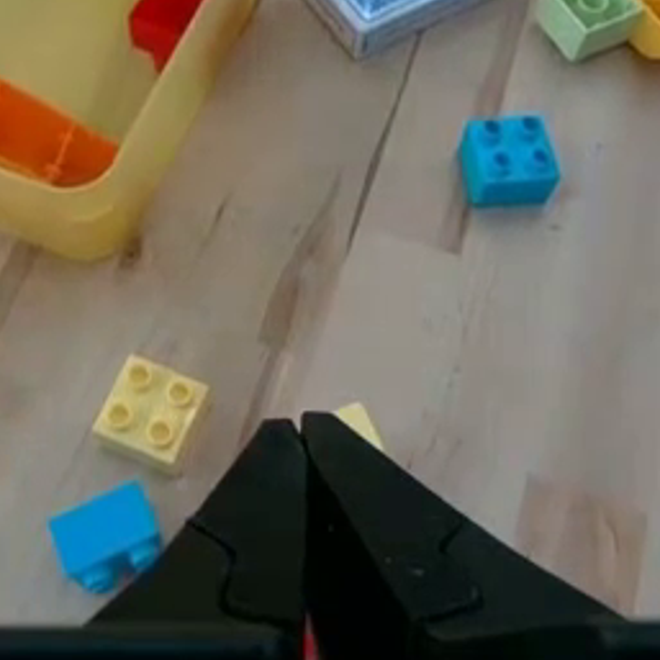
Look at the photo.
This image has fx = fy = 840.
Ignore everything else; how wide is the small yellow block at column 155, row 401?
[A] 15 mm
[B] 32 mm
B

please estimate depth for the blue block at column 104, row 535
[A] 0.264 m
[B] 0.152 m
A

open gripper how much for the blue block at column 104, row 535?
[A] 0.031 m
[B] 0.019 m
A

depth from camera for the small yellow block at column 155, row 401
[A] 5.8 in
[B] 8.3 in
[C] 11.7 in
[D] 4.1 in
C

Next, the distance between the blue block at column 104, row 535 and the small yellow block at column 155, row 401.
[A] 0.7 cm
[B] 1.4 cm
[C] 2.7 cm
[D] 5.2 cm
D

